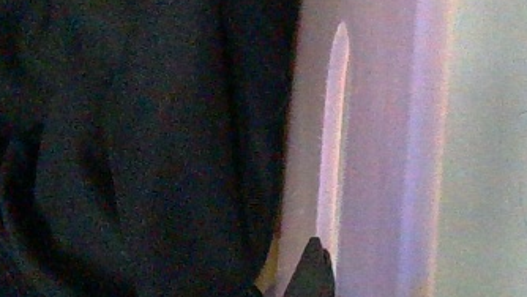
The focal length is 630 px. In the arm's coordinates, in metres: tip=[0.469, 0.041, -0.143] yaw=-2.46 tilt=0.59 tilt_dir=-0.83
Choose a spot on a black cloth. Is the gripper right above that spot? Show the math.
Black cloth: at (24, 106)
Where the gripper would land: (295, 190)
Error right in the picture ≈ -0.097 m
Error up in the picture ≈ 0.031 m
Picture right, in the arm's axes = (cos(yaw), sin(yaw)) = (cos(-2.46), sin(-2.46)) = (-0.777, -0.630)
Picture up, in the arm's axes = (-sin(yaw), cos(yaw)) = (0.630, -0.777)
Move = error right × picture right + error up × picture up = -0.097 × (-0.777, -0.630) + 0.031 × (0.630, -0.777) = (0.095, 0.037) m
New position = tip + move = (0.469, 0.041) + (0.095, 0.037) = (0.564, 0.078) m
Length of the move = √(0.095² + 0.037²) = 0.102 m
Lined up (within 0.02 m)? 0.102 ≥ 0.02, so no
